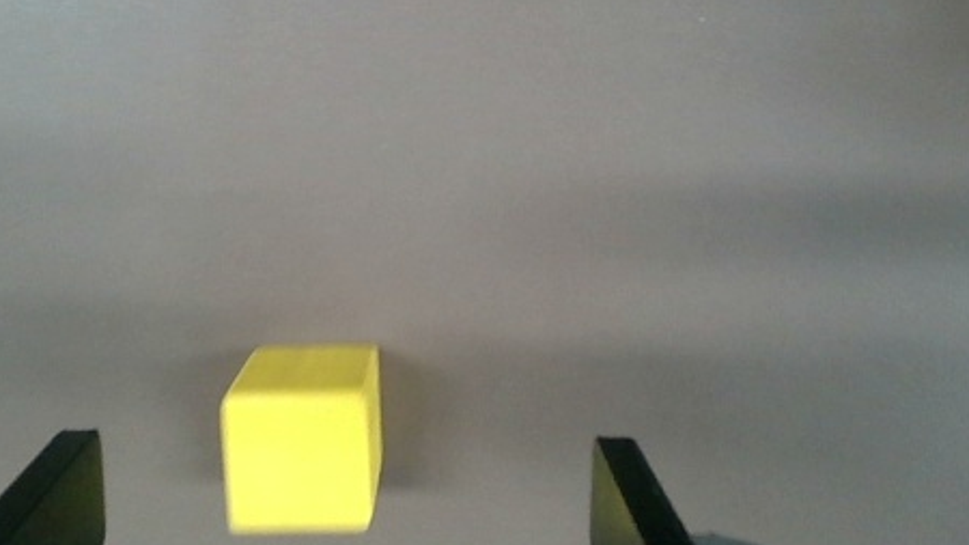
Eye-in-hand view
[request] Quick one: lateral offset from the jaws to the block?
A. left: 0.025 m B. right: 0.025 m
[reply] A. left: 0.025 m
[request] How far ahead of the fingertips, along the gripper's axis, is the block?
A. 0.115 m B. 0.058 m
[reply] A. 0.115 m
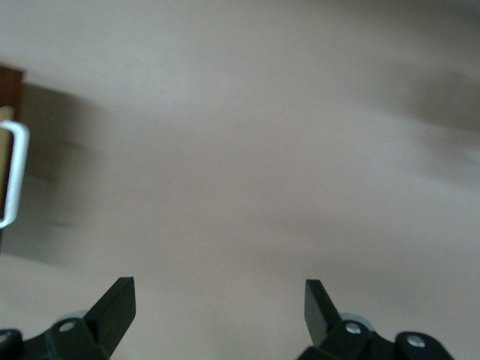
[request] Quick one: lateral offset from the jaws to the white handle?
A. right: 0.320 m B. left: 0.320 m
[reply] B. left: 0.320 m
[request] How far ahead of the fingertips, along the gripper's axis, is the white handle?
A. 0.286 m B. 0.165 m C. 0.095 m D. 0.498 m
[reply] A. 0.286 m
